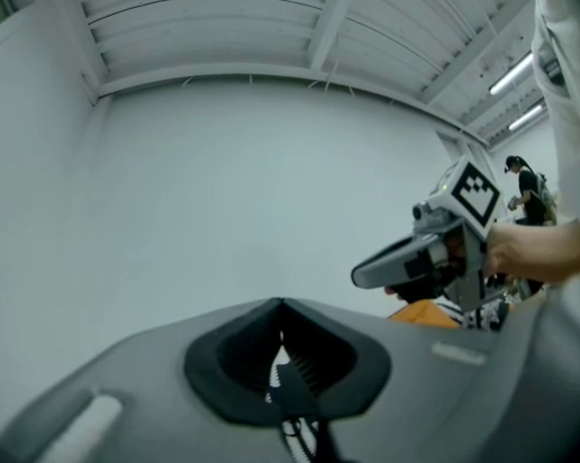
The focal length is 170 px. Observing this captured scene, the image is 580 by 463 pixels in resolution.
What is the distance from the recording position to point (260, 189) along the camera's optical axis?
1.066 meters

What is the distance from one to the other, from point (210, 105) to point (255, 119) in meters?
0.449

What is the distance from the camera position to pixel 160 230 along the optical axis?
2.784 feet

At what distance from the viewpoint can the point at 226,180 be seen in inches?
40.57

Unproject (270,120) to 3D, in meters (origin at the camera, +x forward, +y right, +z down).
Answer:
(1.229, -0.149, -0.917)

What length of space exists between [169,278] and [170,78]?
73.90 inches

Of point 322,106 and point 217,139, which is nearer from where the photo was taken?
point 217,139

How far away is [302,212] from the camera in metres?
1.096

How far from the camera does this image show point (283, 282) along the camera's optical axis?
96.7 centimetres

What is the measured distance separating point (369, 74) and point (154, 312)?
3.084m

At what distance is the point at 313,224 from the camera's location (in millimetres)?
1095

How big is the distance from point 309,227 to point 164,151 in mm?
1192

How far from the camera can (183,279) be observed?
831mm

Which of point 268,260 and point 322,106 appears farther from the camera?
point 322,106

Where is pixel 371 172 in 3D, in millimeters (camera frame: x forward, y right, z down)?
(1325, 695, -487)

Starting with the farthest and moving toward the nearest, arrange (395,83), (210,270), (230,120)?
(395,83)
(230,120)
(210,270)

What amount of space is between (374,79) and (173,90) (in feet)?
7.820

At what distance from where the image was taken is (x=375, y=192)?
1285 mm

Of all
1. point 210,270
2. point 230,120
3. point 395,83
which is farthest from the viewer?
point 395,83

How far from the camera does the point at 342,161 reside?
4.200 feet

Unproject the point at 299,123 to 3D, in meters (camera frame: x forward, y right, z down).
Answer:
(1.287, 0.097, -0.924)

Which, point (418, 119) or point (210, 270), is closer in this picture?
point (210, 270)

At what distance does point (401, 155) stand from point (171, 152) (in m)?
2.100
